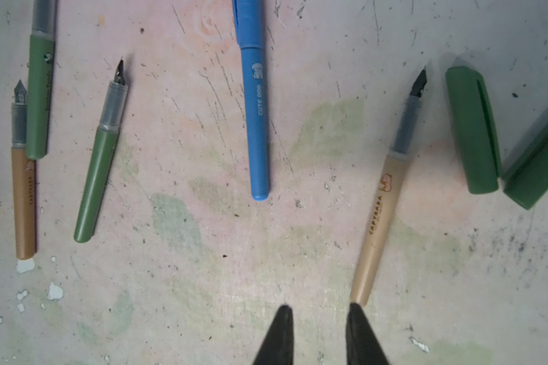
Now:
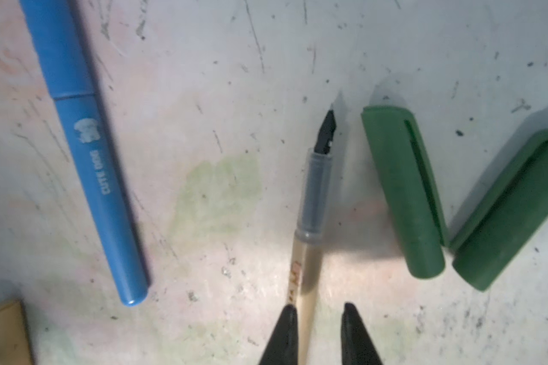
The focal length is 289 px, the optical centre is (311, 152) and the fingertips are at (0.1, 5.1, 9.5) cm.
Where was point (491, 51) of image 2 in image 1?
[541, 39]
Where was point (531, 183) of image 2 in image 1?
out of view
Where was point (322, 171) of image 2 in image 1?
[414, 108]
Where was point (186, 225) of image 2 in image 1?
[304, 147]
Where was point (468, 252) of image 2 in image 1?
[517, 181]
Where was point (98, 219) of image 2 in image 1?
[250, 133]
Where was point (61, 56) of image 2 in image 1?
[253, 22]
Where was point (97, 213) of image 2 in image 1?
[250, 128]
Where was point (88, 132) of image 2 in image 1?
[258, 72]
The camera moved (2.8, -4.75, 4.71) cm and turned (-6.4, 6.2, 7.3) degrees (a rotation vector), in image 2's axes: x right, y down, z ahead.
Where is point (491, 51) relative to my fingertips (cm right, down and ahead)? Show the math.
Match in image 1: (541, 39)
Lens distortion: small
With the camera's turn undone = (541, 39) rotated by (6.4, -6.2, -7.3) degrees = (487, -16)
Disparity in y = -16 − 51 = -67 px
Pixels from centre = -16 − 152 = -168 px
Depth = (focal length × move down − pixels from centre × move ahead) / disparity = (289 × (-4.75) − (-168) × 4.71) / (-67) = (-1372.75 − (-791.28)) / (-67) = -581.47 / (-67) = 8.7 cm
Right of the camera ≈ 5.4 cm
Down from the camera ≈ -2.8 cm
Offset = (right, down, depth) − fingertips = (5.4, -2.8, 8.7) − (0.1, 5.1, 9.5) = (5.3, -7.9, -0.8) cm
Between the fingers? no
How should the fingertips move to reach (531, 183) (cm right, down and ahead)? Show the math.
Match in image 1: out of view, so can't triangulate
Estimated depth ≈ 9.3 cm
Right of the camera = (x − centre x) × depth / focal length = (531 − 311) × 9.3 / 289 = 7.1 cm
Down from the camera = (y − centre y) × depth / focal length = (183 − 152) × 9.3 / 289 = 1.0 cm
Offset = (right, down, depth) − fingertips = (7.1, 1.0, 9.3) − (0.1, 5.1, 9.5) = (7.0, -4.1, -0.2) cm
Between the fingers? no
